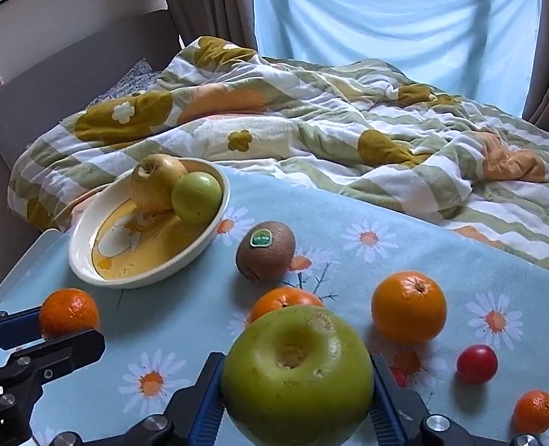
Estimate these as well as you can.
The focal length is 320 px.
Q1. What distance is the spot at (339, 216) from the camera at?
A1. about 0.333 m

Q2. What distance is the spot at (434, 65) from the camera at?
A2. about 1.170 m

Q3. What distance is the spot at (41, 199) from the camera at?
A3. about 0.834 m

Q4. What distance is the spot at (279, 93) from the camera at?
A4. about 0.912 m

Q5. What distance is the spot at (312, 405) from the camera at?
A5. about 0.074 m

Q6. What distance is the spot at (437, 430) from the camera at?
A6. about 0.060 m

